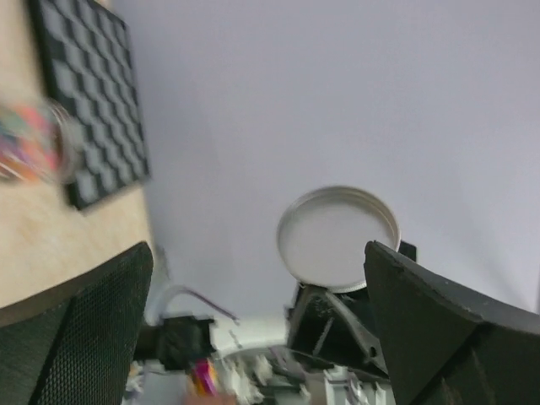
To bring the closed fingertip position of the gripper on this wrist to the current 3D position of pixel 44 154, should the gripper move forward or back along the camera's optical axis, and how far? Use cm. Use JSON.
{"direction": "forward", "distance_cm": 21.6}

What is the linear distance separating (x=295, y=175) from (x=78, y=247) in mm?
492

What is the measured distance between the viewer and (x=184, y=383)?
2.642ft

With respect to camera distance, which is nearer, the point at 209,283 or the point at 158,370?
the point at 158,370

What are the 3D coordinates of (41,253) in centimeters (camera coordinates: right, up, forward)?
(-26.6, -5.9, 41.3)

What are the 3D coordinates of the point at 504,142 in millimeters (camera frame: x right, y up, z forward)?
(521, 134, 820)

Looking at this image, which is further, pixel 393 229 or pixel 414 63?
pixel 414 63

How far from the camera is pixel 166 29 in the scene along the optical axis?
749mm

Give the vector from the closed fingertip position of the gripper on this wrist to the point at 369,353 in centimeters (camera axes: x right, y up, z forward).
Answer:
(7.9, -9.3, 12.3)

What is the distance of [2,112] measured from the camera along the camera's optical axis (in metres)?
0.343

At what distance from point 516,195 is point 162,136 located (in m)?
0.820

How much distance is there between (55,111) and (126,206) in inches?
12.49

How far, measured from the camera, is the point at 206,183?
84.1cm

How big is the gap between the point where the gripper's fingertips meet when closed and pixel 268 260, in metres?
0.765

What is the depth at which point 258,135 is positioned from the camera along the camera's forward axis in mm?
813

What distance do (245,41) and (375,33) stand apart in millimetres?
272

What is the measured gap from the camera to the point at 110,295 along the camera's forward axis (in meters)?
0.103

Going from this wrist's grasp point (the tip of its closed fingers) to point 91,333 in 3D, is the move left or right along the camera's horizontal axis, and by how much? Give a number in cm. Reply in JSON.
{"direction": "left", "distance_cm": 4.1}

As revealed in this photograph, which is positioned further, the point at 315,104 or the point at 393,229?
the point at 315,104

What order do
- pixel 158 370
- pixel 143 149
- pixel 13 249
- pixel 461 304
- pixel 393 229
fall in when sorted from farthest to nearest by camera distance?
pixel 143 149 > pixel 158 370 > pixel 13 249 > pixel 393 229 > pixel 461 304

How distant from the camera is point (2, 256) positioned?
0.353 m

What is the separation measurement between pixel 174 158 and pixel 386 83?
19.39 inches

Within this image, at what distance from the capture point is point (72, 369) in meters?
0.082

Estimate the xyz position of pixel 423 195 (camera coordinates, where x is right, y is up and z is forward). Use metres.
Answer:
(0.356, 0.017, 0.854)

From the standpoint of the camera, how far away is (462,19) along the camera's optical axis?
756mm

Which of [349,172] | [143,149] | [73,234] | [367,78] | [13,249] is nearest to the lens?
[13,249]

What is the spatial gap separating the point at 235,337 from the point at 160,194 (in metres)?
0.397
